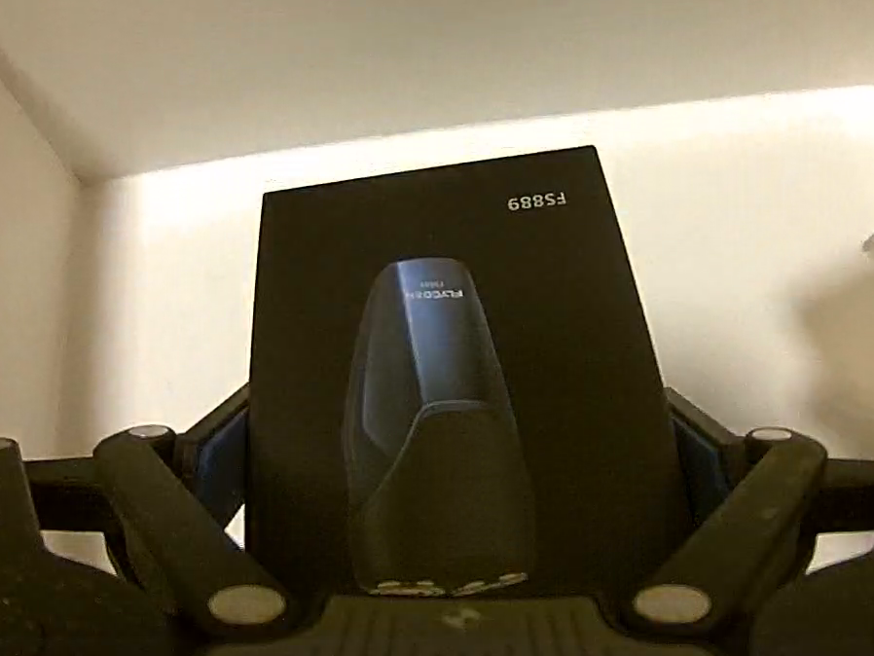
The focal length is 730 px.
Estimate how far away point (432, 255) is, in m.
0.143
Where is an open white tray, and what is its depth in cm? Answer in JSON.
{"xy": [377, 29], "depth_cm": 21.0}
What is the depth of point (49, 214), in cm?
22.2
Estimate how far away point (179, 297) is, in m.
0.233
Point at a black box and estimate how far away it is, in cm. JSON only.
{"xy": [446, 304], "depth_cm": 13.0}
